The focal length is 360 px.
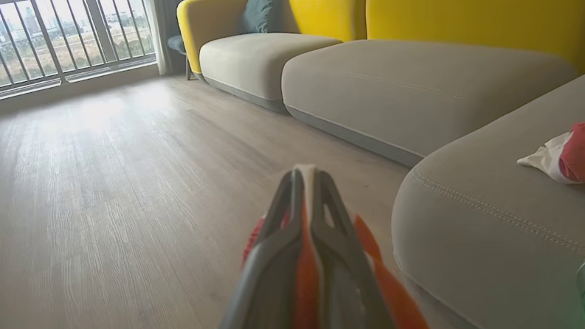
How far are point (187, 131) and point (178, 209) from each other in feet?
2.64

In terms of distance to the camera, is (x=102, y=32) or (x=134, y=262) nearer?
(x=134, y=262)

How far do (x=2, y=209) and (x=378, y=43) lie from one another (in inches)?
69.02

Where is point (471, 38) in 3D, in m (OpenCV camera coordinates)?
(0.765, -0.537, 1.460)

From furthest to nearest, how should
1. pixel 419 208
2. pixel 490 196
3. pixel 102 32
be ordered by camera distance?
pixel 102 32, pixel 419 208, pixel 490 196

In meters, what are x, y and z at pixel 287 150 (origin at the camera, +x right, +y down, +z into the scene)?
(-0.024, -0.065, 1.634)

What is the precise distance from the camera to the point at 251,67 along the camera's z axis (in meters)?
2.05

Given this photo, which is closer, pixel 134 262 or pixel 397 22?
pixel 134 262

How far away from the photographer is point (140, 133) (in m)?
2.15

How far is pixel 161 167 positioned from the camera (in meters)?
1.69

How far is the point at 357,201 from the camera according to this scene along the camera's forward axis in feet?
3.91

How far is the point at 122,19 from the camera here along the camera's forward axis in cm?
355.0

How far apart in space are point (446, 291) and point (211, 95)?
7.574ft

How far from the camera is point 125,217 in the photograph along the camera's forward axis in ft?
4.44

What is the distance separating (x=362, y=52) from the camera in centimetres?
155.3

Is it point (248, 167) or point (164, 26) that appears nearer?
point (248, 167)

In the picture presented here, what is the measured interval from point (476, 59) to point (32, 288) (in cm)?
153.7

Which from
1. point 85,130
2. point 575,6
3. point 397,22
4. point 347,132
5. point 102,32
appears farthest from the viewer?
point 102,32

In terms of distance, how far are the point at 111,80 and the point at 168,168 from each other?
7.394 ft

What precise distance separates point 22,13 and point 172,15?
1.23 metres

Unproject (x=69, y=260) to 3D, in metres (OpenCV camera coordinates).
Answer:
(-0.689, 0.297, 1.178)

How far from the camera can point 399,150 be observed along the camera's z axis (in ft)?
4.19

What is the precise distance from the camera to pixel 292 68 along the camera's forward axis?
1727 mm
